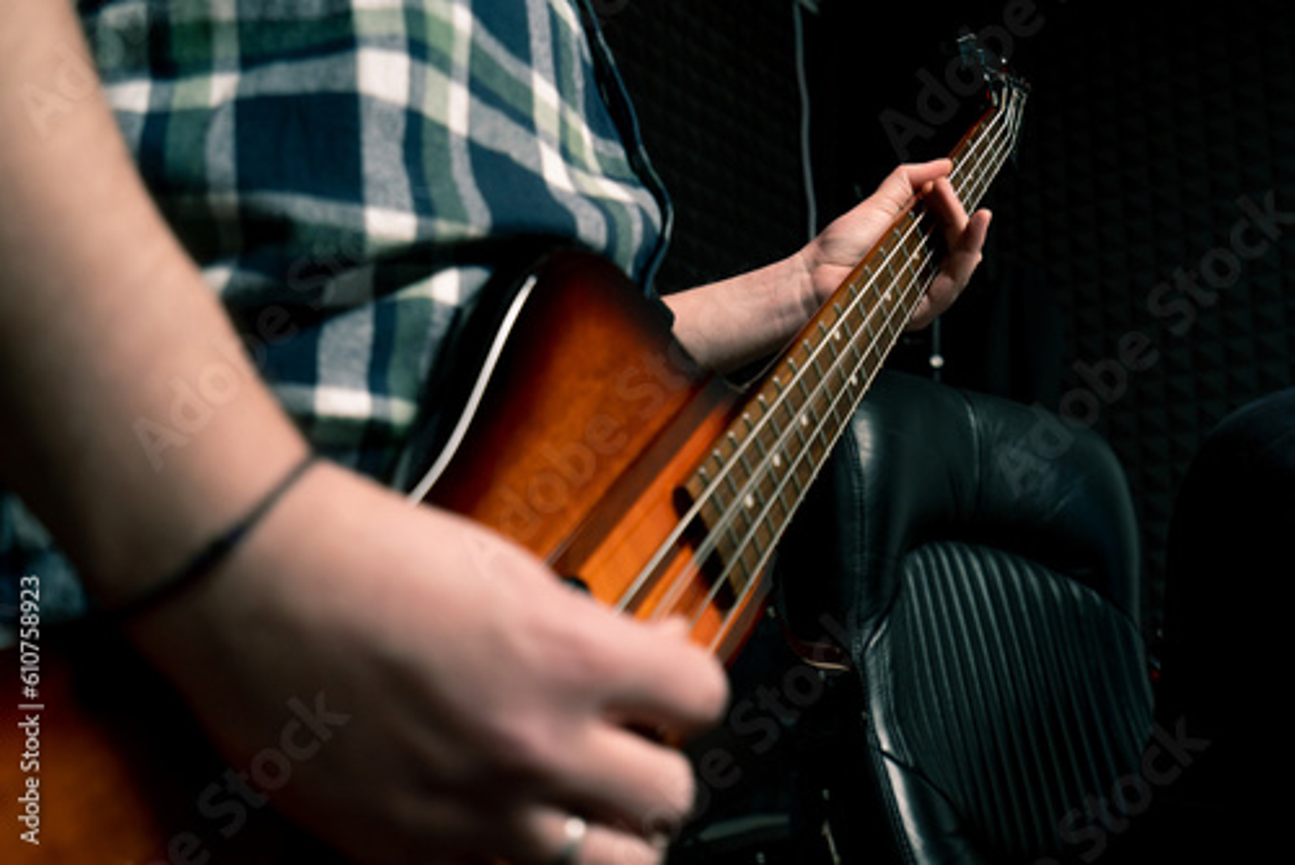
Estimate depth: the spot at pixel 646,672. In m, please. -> That's 0.309 metres.
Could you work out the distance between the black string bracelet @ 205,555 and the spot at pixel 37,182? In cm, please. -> It comes to 10.7 centimetres.
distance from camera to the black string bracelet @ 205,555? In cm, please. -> Maybe 30.1 centimetres.
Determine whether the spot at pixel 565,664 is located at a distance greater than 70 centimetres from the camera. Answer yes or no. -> No
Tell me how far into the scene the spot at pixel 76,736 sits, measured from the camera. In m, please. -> I'd say 0.330 metres.
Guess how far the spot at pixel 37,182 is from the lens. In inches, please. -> The camera is 12.3 inches from the spot at pixel 37,182.
